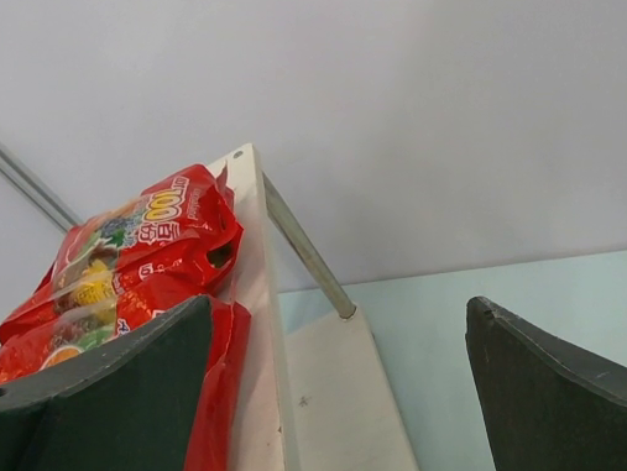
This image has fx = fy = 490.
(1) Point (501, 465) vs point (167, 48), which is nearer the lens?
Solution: point (501, 465)
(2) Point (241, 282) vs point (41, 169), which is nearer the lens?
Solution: point (241, 282)
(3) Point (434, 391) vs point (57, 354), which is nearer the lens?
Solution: point (57, 354)
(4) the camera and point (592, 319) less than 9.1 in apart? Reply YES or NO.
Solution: NO.
